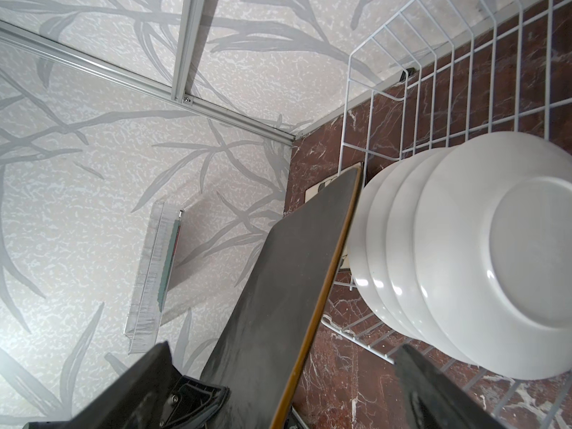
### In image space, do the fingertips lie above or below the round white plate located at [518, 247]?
Below.

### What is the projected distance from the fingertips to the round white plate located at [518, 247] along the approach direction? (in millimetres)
Around 93 millimetres.

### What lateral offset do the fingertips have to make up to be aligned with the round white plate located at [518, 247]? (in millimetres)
Right: 188 millimetres.

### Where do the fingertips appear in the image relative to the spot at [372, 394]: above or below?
Above.

